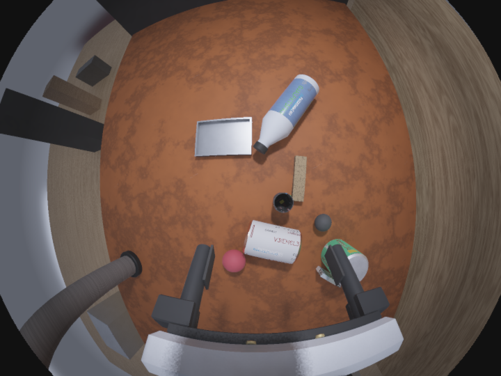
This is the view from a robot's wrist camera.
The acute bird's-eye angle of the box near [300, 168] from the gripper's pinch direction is 87 deg.
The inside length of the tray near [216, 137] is 12.8 cm.
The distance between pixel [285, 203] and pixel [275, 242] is 9.7 cm.
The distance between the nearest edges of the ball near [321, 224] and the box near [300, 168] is 4.6 cm.
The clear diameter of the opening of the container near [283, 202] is 3.6 cm.
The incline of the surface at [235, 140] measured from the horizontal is 0 deg.
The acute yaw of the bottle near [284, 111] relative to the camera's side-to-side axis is 55 deg.
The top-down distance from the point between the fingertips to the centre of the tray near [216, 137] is 20.2 cm.
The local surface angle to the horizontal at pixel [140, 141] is 0 deg.
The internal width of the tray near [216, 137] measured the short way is 8.2 cm.
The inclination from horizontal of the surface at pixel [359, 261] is 0 deg.
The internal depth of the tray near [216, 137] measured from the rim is 1.2 cm.
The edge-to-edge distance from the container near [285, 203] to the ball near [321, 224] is 6.7 cm.
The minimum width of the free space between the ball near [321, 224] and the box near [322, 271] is 9.5 cm.
